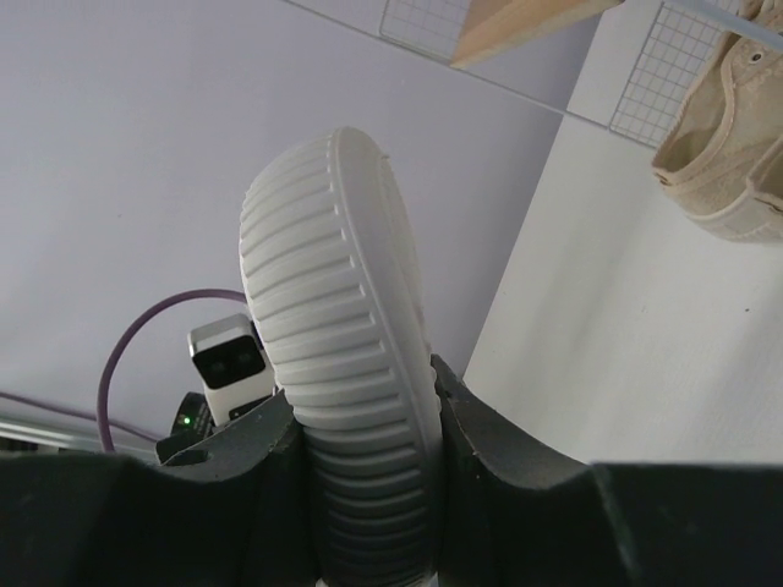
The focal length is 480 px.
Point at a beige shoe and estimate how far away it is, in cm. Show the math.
Location: (727, 129)
Edges: (718, 45), (718, 235)
Size in the image = 235 − 45 = 190 px
Physical size ≈ 12.7 cm
Depth = focal length × physical size / size in the image = 480 × 12.7 / 190 = 32.1 cm
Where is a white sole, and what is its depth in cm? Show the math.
Location: (327, 284)
Edges: (275, 373), (428, 348)
Size in the image = √((428 − 275)² + (373 − 348)²) = 155 px
Physical size ≈ 3.0 cm
Depth = focal length × physical size / size in the image = 480 × 3.0 / 155 = 9.3 cm
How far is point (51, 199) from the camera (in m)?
0.763
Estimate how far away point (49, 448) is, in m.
0.863
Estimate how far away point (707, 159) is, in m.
0.310
